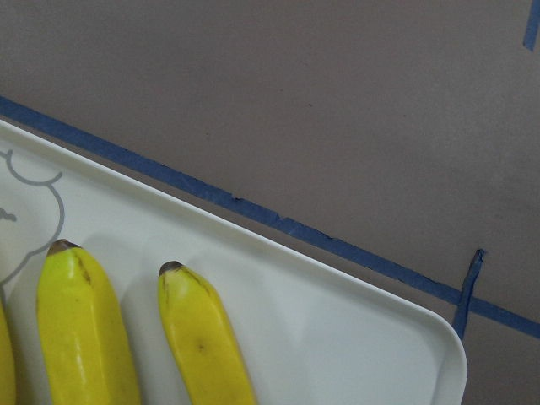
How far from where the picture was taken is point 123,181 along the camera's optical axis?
220 millimetres

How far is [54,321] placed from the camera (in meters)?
0.18

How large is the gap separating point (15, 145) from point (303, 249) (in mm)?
174

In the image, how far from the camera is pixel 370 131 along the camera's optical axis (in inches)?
10.39

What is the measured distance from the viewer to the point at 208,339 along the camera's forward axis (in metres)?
0.19

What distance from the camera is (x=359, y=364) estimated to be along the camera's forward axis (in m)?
0.23

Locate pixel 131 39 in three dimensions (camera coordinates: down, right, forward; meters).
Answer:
(-0.103, -0.086, 0.243)

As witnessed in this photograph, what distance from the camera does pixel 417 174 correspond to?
0.27 meters

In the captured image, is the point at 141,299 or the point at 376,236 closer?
the point at 141,299

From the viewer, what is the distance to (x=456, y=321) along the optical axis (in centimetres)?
25.2

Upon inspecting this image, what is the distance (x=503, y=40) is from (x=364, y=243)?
0.20 metres

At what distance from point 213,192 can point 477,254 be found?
7.09 inches

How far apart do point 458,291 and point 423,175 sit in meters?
0.08

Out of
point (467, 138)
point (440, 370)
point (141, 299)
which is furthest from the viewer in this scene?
point (467, 138)

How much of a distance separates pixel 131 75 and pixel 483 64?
0.824 ft

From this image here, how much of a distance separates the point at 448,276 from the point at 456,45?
170 mm

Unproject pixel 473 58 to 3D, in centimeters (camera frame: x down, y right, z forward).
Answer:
(-10.9, 15.2, 29.2)

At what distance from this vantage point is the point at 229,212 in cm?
23.6

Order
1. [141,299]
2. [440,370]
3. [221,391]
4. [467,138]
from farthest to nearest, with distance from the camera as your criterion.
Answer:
1. [467,138]
2. [440,370]
3. [141,299]
4. [221,391]

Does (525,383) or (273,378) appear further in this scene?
(525,383)

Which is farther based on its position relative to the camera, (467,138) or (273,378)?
(467,138)

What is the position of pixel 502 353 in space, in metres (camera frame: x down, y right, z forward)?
(0.097, 0.151, 0.254)

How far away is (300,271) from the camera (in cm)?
23.4
